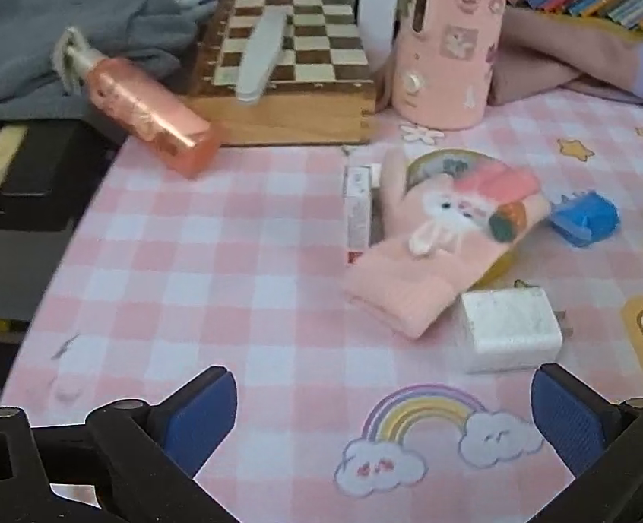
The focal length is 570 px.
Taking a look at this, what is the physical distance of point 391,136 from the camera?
44.2 centimetres

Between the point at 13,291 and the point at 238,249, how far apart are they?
0.86 meters

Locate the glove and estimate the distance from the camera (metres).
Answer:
[444,245], 0.289 metres

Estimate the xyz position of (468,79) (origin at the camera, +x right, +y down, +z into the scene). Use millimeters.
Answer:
(114, -144, 421)

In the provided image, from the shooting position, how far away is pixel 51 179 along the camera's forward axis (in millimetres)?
375

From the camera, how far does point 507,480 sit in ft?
0.78

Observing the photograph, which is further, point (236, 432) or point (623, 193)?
point (623, 193)

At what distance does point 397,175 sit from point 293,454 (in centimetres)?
16.3

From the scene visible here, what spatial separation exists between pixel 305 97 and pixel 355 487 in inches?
10.72

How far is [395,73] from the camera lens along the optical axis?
452 mm

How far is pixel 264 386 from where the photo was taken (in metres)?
0.27

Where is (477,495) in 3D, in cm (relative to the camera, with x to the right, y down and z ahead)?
(6.8, 10.6, 23.3)

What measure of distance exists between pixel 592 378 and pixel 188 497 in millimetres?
266

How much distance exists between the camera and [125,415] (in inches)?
3.77

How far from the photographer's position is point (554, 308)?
316mm

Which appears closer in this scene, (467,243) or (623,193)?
(467,243)

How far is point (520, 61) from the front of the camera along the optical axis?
0.50 m

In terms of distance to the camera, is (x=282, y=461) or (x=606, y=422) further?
(x=282, y=461)
